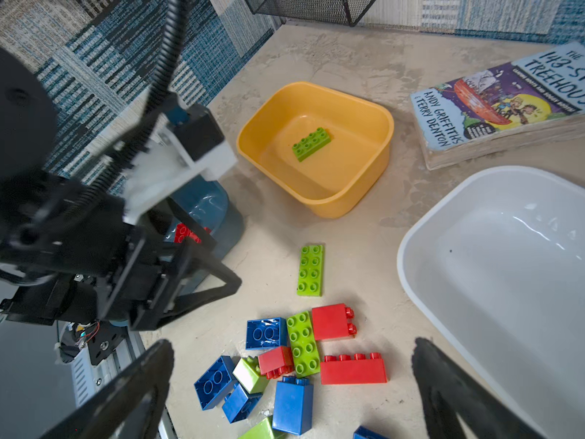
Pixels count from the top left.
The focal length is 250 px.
<question>camera to the surface at [552, 150] distance pls</question>
<answer>Its depth is about 0.288 metres.</answer>
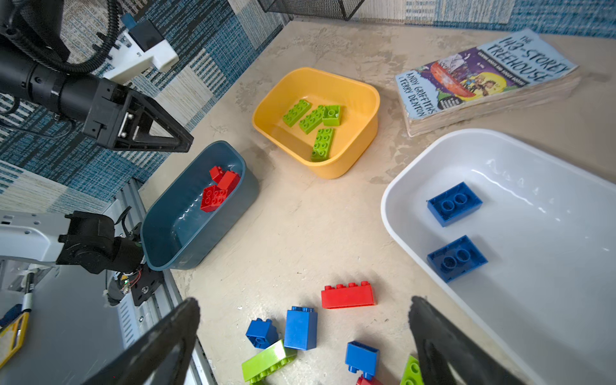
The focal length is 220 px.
<question>camera to the surface at [436, 326] distance pls</question>
<answer>Its depth is about 0.078 metres.</answer>
